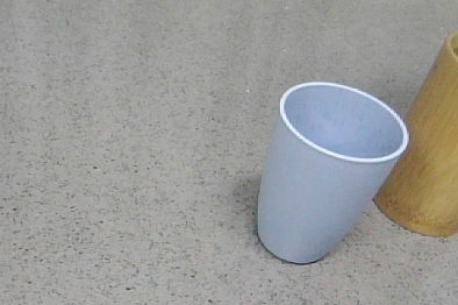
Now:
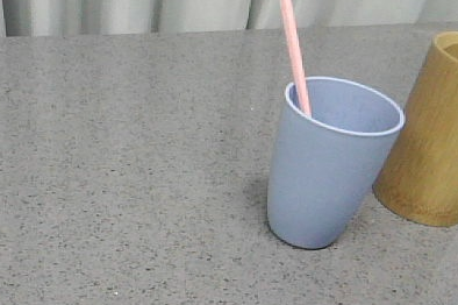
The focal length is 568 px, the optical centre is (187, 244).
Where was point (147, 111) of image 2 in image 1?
[134, 93]
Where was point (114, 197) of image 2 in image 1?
[95, 200]
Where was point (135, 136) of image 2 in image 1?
[120, 125]
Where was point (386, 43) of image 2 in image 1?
[396, 9]
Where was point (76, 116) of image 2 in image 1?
[57, 100]
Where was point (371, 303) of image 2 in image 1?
out of view
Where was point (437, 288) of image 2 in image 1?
out of view
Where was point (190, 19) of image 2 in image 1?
out of view
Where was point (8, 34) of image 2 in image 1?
out of view
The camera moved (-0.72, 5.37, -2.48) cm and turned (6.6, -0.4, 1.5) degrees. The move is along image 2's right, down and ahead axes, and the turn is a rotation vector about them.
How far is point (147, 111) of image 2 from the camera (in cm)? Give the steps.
In image 1: (134, 93)
Lens distortion: small
Without the rotation = (134, 93) rotated by (-6.6, 0.4, -1.5) degrees = (136, 163)
Parallax in y = 163 − 111 = 52 px
Pixels from centre = 163 − 244 = -81 px
Depth = (focal length × move down − pixels from centre × move ahead) ÷ parallax = (568 × 5.37 − (-81) × (-2.48)) ÷ 52 = (3050.16 − 200.88) ÷ 52 = 2849.28 ÷ 52 = 54.8 cm
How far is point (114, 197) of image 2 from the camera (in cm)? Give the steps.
In image 1: (95, 200)
Lens distortion: small
Without the rotation = (95, 200) rotated by (-6.6, 0.4, -1.5) degrees = (99, 268)
Parallax in y = 268 − 197 = 71 px
Pixels from centre = 268 − 244 = 24 px
Depth = (focal length × move down − pixels from centre × move ahead) ÷ parallax = (568 × 5.37 − 24 × (-2.48)) ÷ 71 = (3050.16 − (-59.52)) ÷ 71 = 3109.68 ÷ 71 = 43.8 cm
